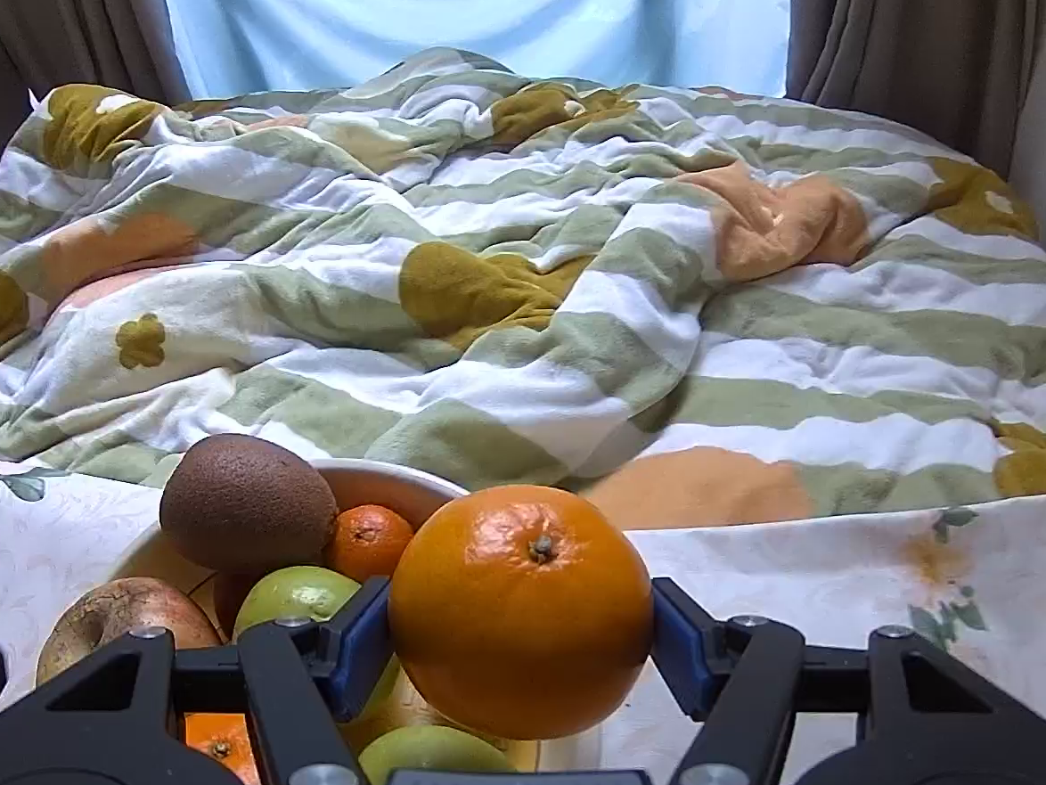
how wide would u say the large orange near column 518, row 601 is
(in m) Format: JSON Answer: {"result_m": 0.048}
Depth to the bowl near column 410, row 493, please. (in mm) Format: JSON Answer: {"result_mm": 235}
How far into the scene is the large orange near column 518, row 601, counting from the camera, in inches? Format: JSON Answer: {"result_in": 4.3}
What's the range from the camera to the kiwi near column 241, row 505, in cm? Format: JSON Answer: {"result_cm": 20.4}
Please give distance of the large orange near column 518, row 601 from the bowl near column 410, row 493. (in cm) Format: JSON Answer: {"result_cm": 13.0}
